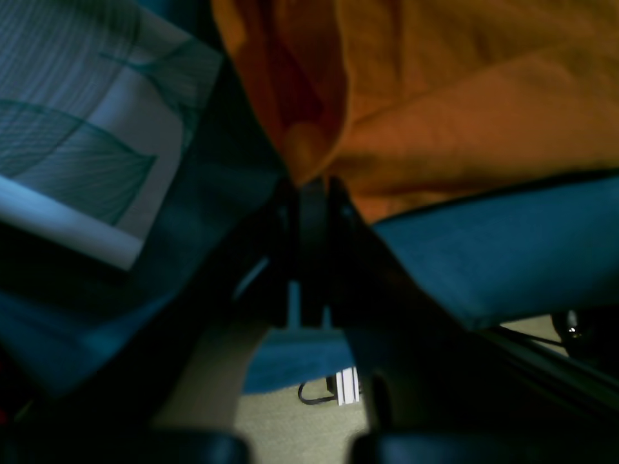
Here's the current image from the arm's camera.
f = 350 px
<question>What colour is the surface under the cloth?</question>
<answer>Dark teal blue</answer>
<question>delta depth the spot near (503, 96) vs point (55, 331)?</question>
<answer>3.4 cm</answer>
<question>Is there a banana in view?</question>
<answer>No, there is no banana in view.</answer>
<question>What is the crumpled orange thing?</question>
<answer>It is a piece of fabric.</answer>
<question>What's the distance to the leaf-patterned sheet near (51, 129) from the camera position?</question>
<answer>14.6 cm</answer>
